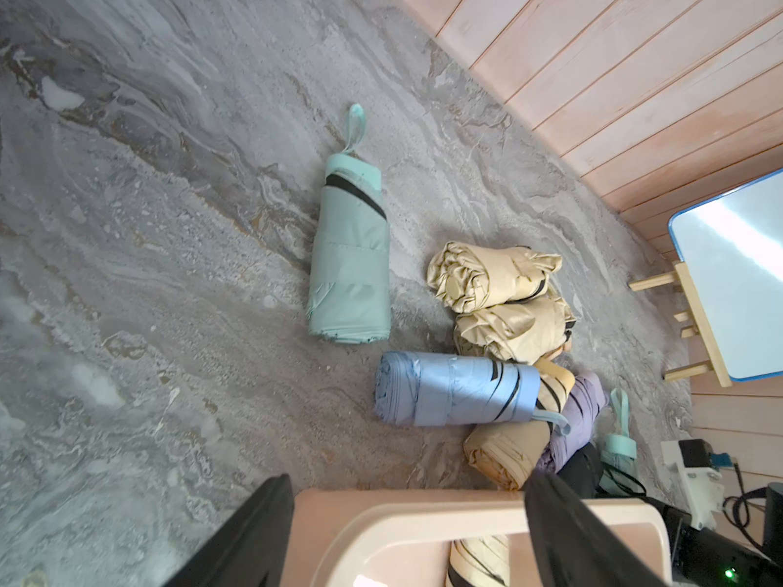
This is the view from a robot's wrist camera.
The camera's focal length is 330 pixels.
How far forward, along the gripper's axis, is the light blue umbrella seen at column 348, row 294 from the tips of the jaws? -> The light blue umbrella seen at column 348, row 294 is 171 millimeters ahead.
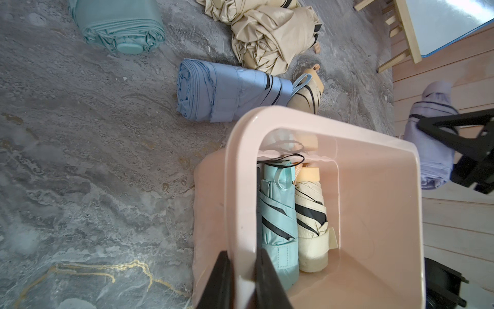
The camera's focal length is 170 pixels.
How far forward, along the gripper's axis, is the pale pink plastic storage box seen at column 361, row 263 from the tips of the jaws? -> The pale pink plastic storage box seen at column 361, row 263 is 94 millimeters ahead.
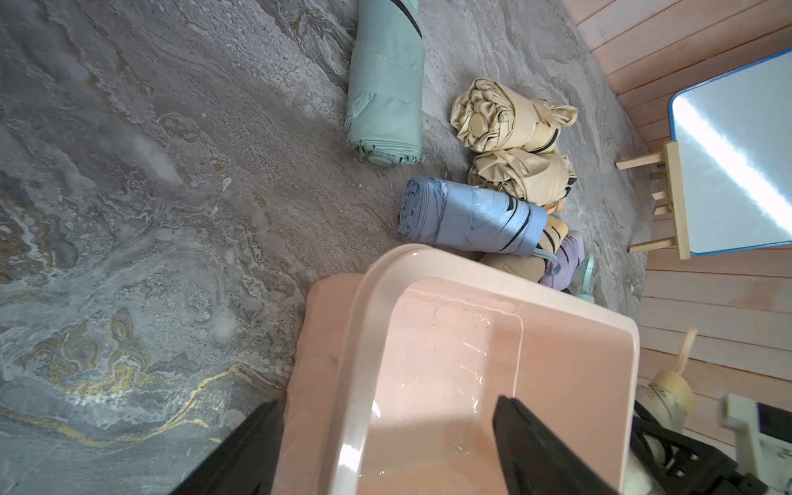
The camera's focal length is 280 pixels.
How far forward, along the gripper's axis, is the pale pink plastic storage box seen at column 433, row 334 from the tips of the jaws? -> The pale pink plastic storage box seen at column 433, row 334 is 158 millimeters ahead.
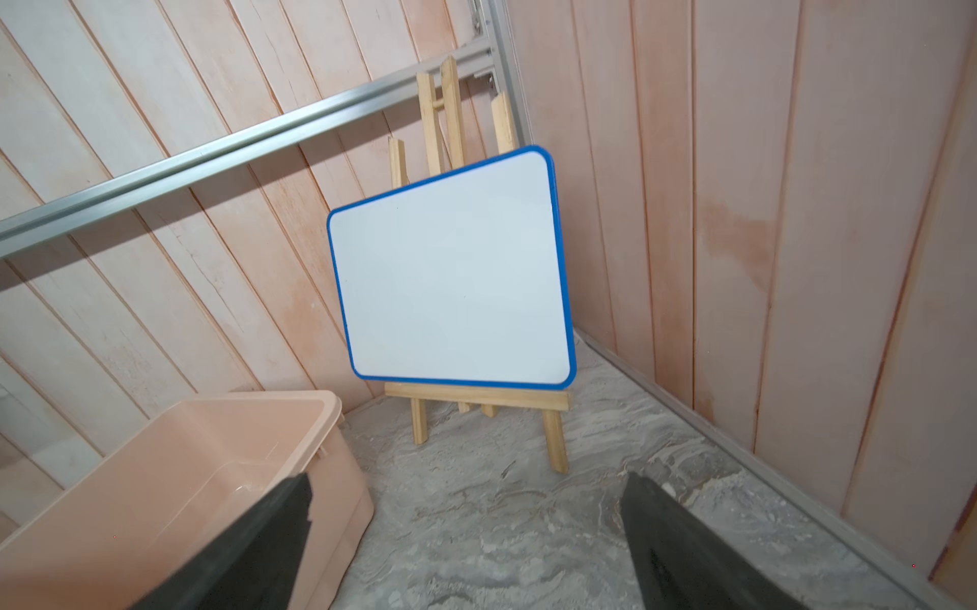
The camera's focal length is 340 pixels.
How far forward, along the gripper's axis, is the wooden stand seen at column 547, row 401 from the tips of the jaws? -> The wooden stand seen at column 547, row 401 is 181 millimeters ahead.
